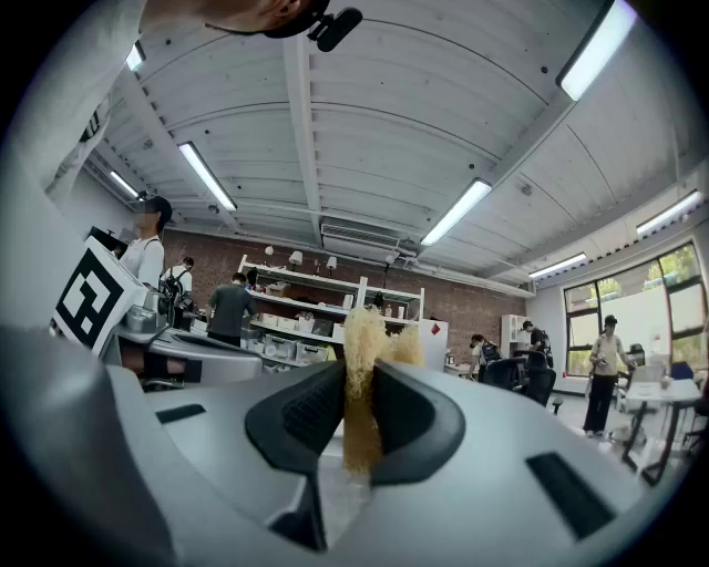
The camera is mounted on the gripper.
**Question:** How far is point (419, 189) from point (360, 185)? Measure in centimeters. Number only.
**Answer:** 70.9

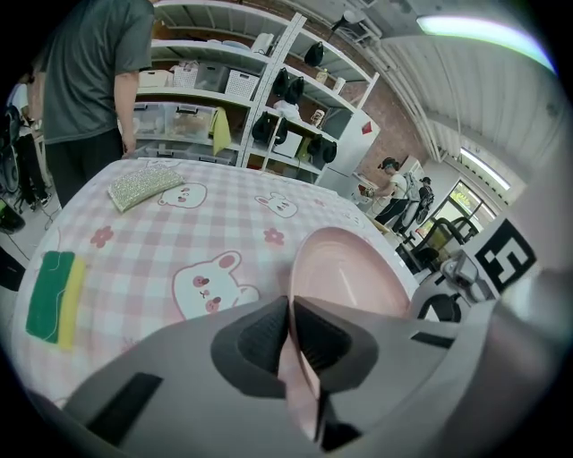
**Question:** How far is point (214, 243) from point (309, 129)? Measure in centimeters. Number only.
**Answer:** 149.2

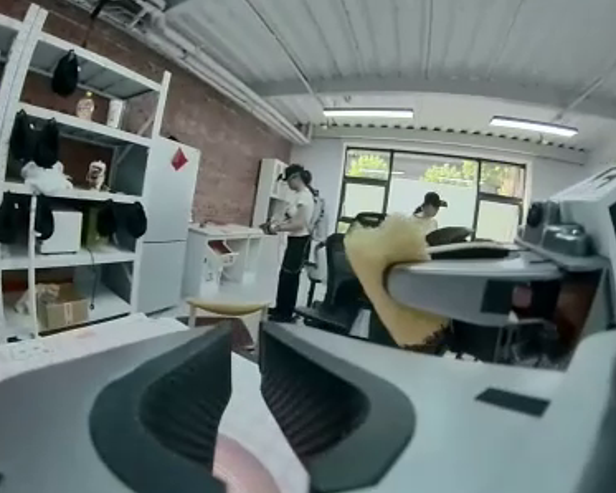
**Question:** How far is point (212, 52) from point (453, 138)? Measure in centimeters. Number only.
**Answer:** 400.7

